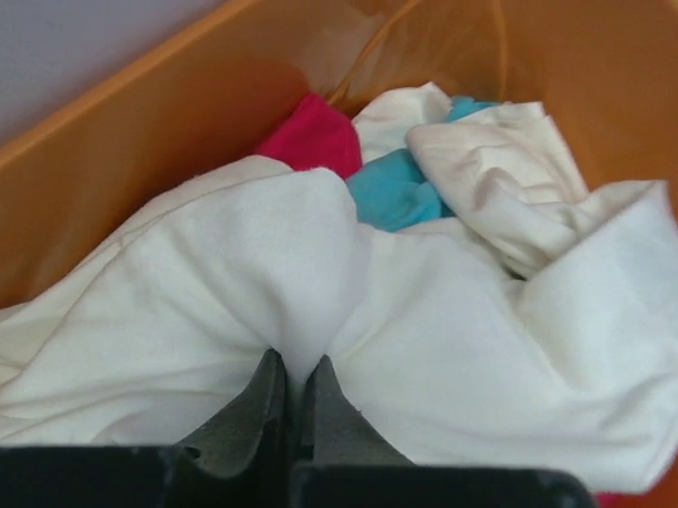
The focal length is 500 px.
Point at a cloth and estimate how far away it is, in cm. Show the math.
Pixel: (318, 138)
Opposite edges: (286, 121), (346, 177)
Size in pixels = sqrt((346 - 286)^2 + (177 - 121)^2) = 82 px
Real size ≈ 3.9 cm
Depth = focal length * real size / size in pixels = 500 * 3.9 / 82 = 23.8 cm
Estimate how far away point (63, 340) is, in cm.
14.6
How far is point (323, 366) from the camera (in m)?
0.130
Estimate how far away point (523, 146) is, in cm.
25.5
